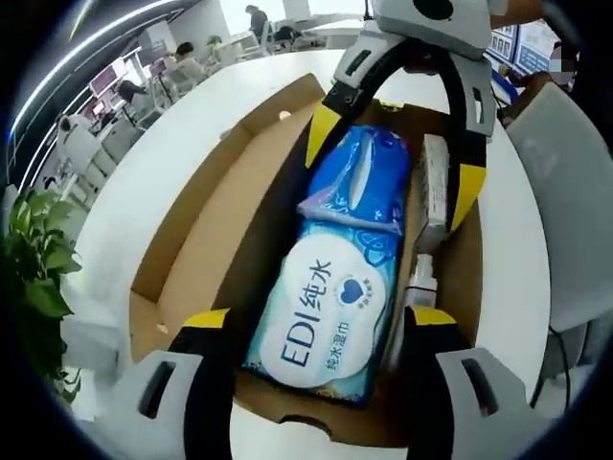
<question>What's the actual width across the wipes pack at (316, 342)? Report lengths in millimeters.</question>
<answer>About 77 millimeters, judging by the image.</answer>
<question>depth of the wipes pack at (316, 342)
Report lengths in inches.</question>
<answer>The wipes pack at (316, 342) sits about 4.4 inches away.</answer>
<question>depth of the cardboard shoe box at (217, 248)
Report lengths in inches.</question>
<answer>5.5 inches, roughly.</answer>
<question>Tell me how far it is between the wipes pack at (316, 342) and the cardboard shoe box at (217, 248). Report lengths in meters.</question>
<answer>Best guess: 0.097 meters.</answer>
